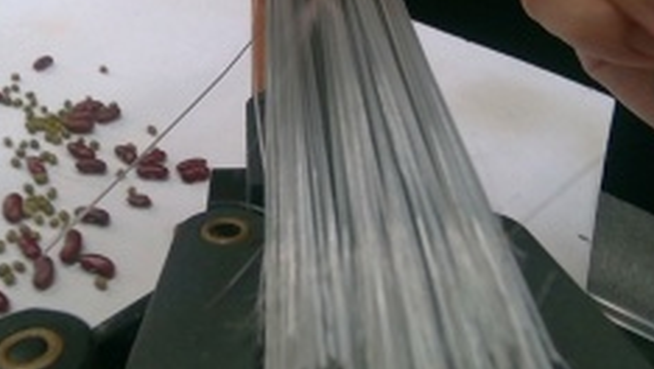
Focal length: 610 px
[request] At what distance from the camera does the spot at 54,104 appear?
Options: 0.165m | 0.328m | 0.651m
[reply] 0.328m
[request] At what distance from the camera does the spot at 546,367 appear?
Options: 0.061m | 0.143m | 0.093m
[reply] 0.061m
[request] At what distance from the camera does the spot at 476,76 appear?
Options: 0.293m | 0.490m | 0.820m | 0.175m
[reply] 0.490m
[request] At what distance from the camera does the spot at 213,250 appear?
Options: 0.038m | 0.077m | 0.155m | 0.313m
[reply] 0.077m
[request] At what distance from the camera does the spot at 6,236 appear?
Options: 0.249m | 0.506m | 0.122m | 0.060m
[reply] 0.249m
